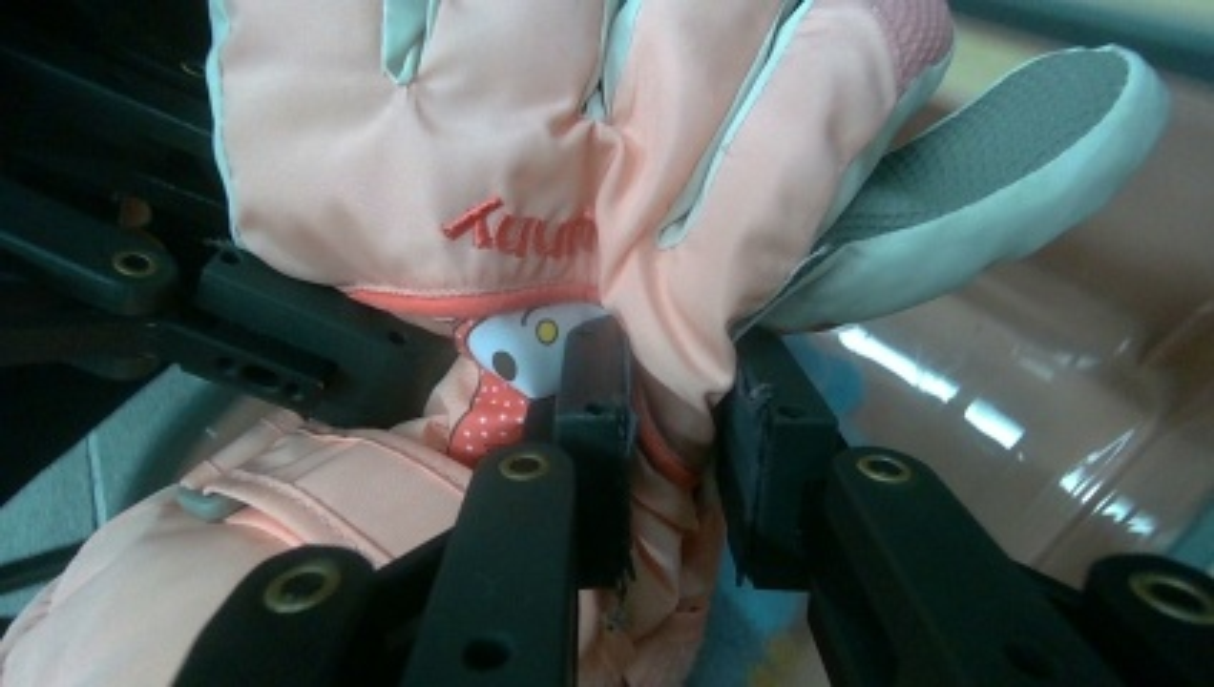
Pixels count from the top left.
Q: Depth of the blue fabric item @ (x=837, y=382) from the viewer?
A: 20.2 cm
